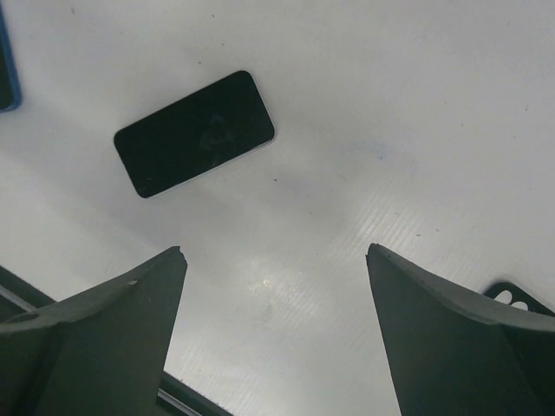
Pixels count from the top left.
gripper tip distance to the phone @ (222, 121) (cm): 19.0
